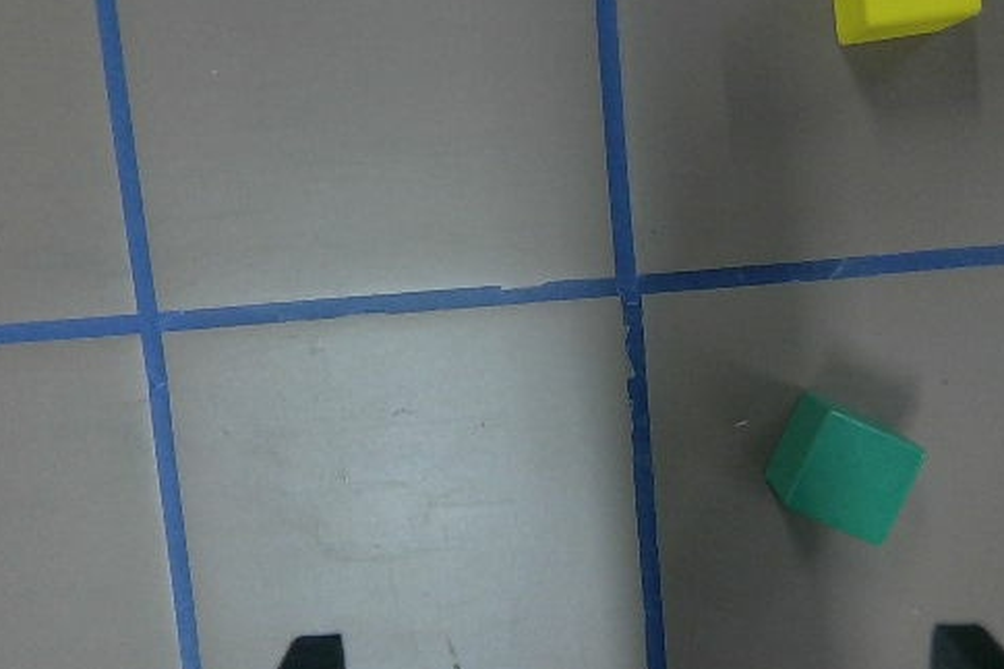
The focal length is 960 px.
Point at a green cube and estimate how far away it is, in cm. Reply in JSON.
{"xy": [847, 473], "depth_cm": 43.5}
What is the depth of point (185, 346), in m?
0.483
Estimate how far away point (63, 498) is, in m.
0.492
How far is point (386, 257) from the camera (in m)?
0.477
